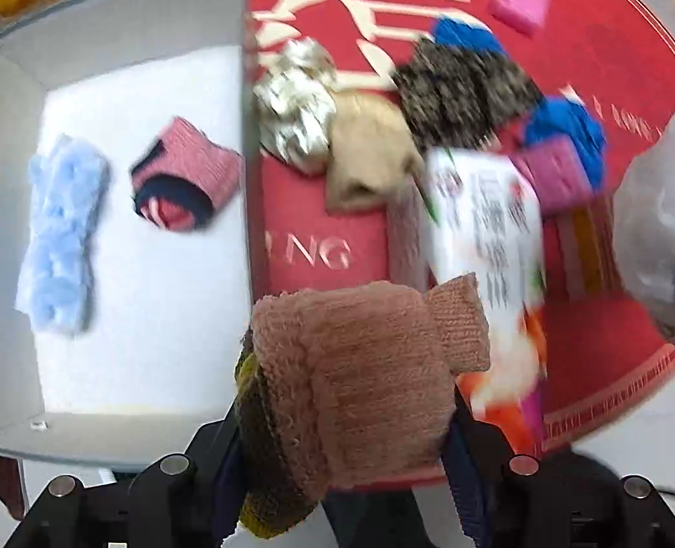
> Say the depth of the surface at (224, 255). [m] Just the number.
0.257
> Say the depth of the surface at (228, 503). [m] Just the number.
0.074
> Say the depth of the surface at (218, 415). [m] Just the number.
0.242
